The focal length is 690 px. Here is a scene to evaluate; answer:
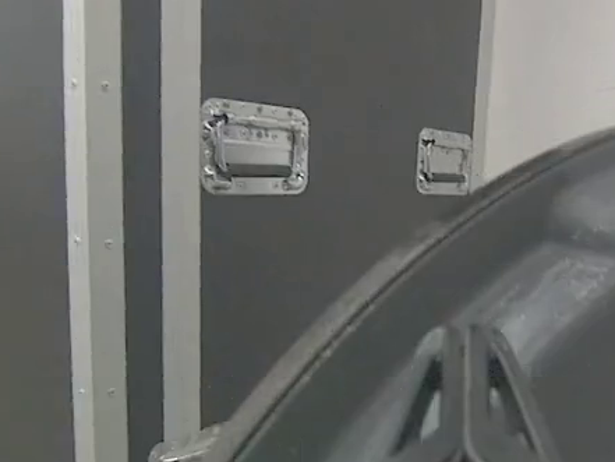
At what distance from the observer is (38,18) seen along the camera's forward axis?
723 mm

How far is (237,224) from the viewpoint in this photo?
786 mm

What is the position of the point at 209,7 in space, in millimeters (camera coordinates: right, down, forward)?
(-92, -218, 732)

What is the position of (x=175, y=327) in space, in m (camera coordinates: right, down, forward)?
(-0.142, 0.108, 0.787)

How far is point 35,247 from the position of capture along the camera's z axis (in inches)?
30.18

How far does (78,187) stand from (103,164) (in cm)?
3.2

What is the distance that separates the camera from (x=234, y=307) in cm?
83.9

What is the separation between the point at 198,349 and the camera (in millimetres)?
808

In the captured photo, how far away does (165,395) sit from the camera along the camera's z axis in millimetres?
782

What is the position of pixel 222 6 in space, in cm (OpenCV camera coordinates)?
(-8.1, -22.2, 73.9)

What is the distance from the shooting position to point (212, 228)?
0.782m

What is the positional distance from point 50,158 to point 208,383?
0.288 m

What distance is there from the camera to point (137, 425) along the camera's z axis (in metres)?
0.764

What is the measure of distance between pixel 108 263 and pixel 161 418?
0.188 m

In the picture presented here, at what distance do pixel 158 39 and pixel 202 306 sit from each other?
283 millimetres

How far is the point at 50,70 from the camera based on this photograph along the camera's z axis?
717mm
